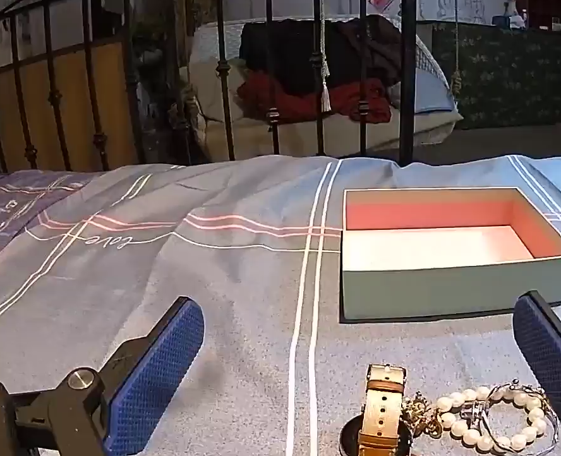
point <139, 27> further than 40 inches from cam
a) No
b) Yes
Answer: b
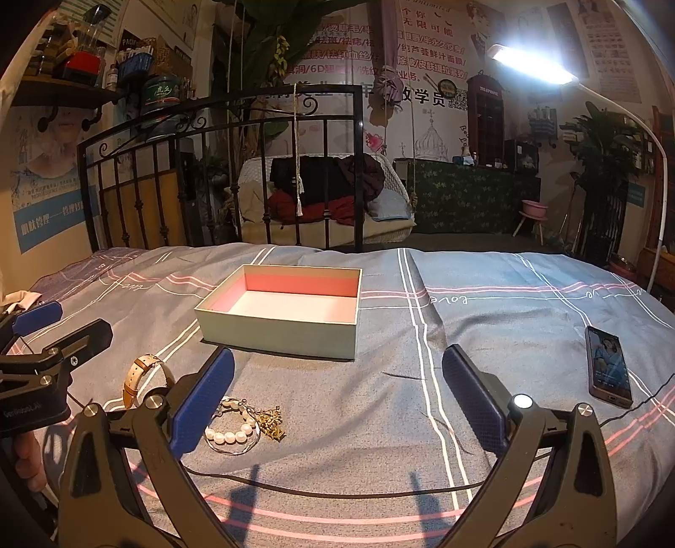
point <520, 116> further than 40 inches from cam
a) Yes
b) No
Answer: a
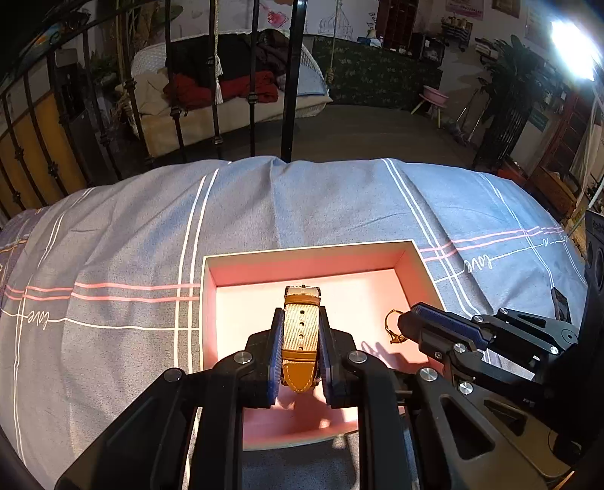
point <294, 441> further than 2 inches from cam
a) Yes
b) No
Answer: a
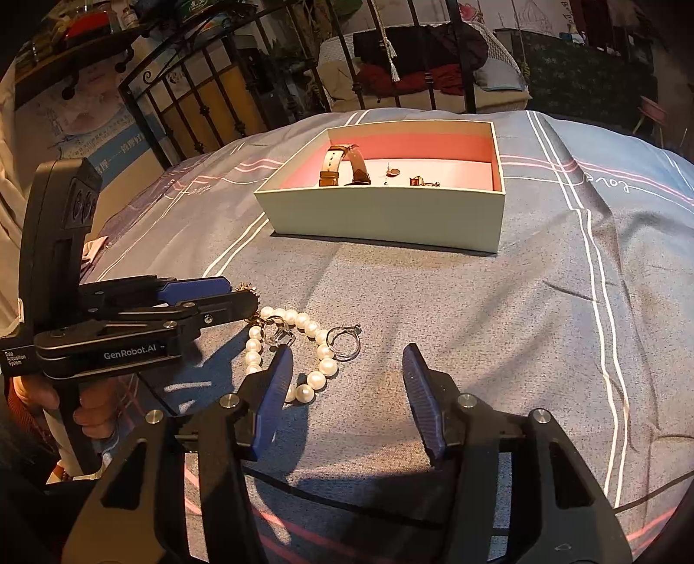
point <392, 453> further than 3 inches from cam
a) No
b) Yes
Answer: b
